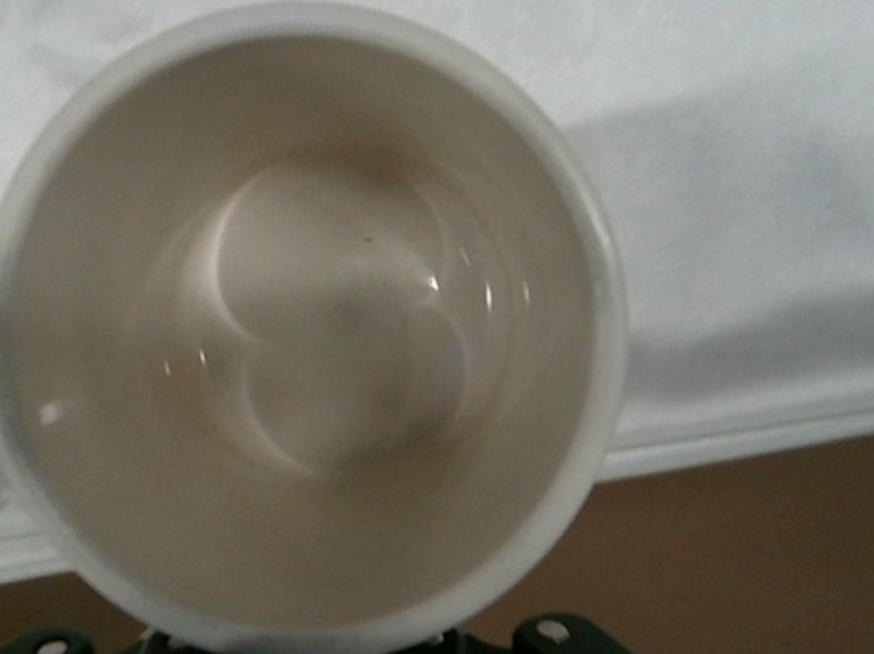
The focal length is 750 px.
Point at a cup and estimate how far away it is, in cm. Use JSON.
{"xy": [301, 303], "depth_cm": 18.4}
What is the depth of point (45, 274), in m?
0.13
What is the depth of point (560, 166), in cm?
17.8
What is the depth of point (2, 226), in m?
0.13
